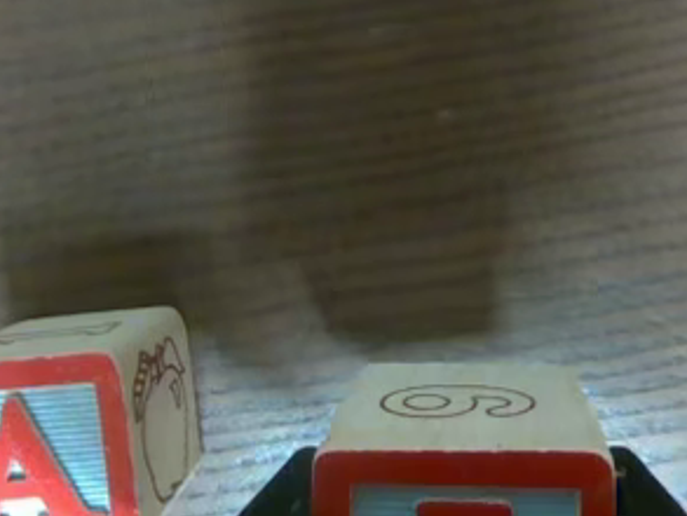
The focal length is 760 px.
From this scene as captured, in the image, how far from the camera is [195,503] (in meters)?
0.144

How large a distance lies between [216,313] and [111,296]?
18 millimetres

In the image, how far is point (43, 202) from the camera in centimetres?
13.8

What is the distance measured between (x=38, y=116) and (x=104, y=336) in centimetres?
4.4

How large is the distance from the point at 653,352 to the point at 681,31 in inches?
2.26

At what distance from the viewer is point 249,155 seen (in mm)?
134

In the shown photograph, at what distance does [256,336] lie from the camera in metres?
0.138

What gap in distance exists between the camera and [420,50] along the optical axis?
129 millimetres

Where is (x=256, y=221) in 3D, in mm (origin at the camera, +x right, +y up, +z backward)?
(-14, 6, -135)

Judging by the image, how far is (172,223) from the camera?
0.137 metres

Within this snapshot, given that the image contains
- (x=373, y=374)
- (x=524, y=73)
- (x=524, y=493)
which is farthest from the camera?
(x=524, y=73)

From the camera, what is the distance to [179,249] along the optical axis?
0.137 m

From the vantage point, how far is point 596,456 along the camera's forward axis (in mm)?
73

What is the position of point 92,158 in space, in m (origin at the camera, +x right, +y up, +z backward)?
(-0.042, 0.017, -0.136)

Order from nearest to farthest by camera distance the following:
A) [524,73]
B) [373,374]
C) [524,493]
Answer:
[524,493] → [373,374] → [524,73]

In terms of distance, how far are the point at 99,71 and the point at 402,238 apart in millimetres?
58

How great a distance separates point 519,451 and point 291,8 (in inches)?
3.42

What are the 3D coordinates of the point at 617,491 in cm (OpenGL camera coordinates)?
(2.9, -2.5, -7.9)

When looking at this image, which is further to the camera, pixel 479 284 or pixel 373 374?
pixel 479 284

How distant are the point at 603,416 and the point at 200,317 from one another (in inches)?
2.93

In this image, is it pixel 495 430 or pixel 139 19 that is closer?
pixel 495 430

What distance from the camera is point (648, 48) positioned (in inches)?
4.92

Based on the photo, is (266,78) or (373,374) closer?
(373,374)
